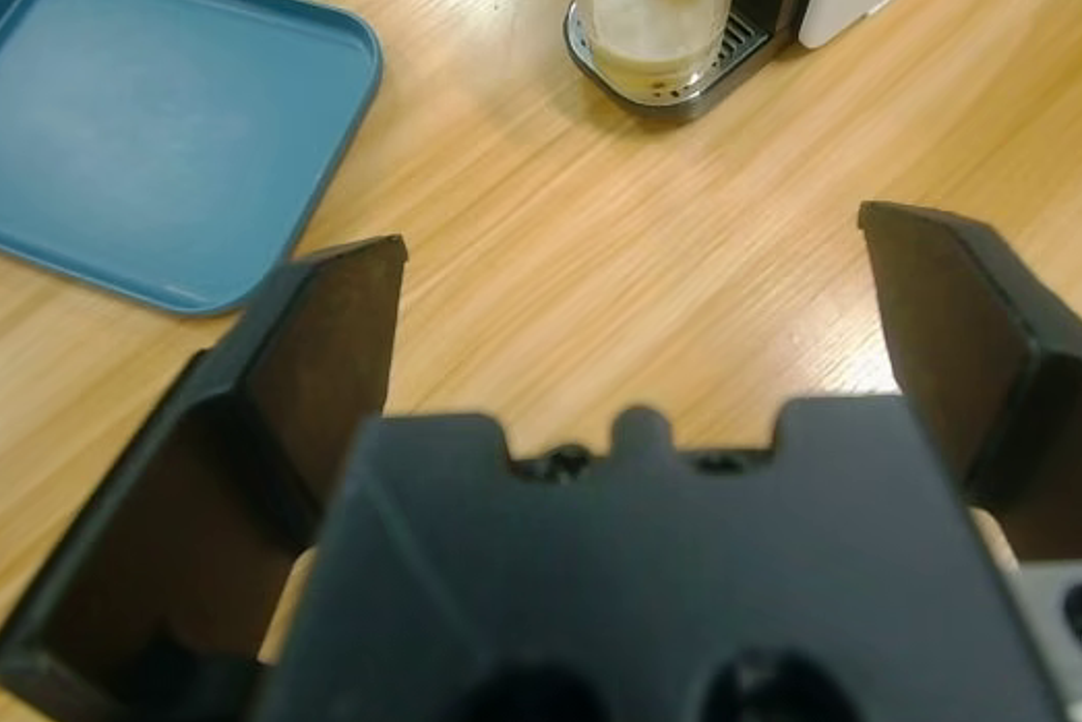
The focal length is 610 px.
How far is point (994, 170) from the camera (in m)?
0.289
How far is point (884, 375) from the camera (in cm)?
26.1
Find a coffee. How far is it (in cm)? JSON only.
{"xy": [652, 27], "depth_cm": 24.1}
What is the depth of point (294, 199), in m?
0.290
